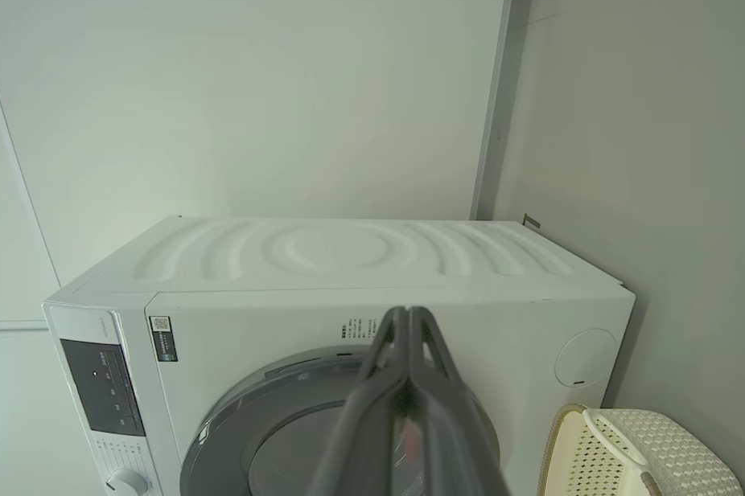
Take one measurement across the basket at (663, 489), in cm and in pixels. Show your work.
Actual size ≈ 27.5 cm
Edges: (538, 489), (741, 489)
Size in the image = 741 − 538 = 203 px
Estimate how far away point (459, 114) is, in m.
0.924
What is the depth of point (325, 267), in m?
0.553
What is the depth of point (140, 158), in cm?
85.0
